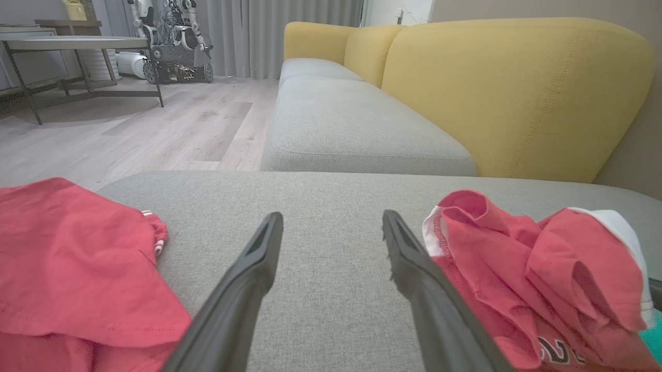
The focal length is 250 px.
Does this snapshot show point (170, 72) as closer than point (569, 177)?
No

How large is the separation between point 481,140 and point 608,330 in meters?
0.683

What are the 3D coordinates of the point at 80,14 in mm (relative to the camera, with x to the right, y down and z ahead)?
(-2163, -1581, 2000)

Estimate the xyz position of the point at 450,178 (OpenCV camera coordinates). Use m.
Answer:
(0.213, -0.034, 0.449)

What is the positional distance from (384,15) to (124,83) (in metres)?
2.679

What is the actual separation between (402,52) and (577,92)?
911 millimetres

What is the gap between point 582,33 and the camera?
1.642 feet

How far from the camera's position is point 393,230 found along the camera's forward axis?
0.311 ft

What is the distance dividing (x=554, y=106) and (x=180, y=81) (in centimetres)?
323.8

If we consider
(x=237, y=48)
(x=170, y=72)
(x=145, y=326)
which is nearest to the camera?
(x=145, y=326)

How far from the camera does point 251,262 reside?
7.6 cm

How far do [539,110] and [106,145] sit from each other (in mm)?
1796

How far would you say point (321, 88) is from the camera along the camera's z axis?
3.571 ft

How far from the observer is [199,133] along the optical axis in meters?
1.520

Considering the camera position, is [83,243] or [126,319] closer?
[126,319]

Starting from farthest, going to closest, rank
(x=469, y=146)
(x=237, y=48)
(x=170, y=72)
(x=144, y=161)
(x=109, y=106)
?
(x=237, y=48), (x=170, y=72), (x=109, y=106), (x=144, y=161), (x=469, y=146)

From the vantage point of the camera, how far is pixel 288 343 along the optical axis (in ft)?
0.588

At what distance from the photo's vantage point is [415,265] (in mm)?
80

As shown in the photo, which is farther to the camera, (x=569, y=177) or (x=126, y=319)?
(x=569, y=177)

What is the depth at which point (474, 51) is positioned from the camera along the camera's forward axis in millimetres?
760

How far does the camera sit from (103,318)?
165 millimetres

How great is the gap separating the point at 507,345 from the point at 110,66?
3415 millimetres

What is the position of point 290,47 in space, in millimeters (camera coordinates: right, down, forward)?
(-429, -1573, 2602)
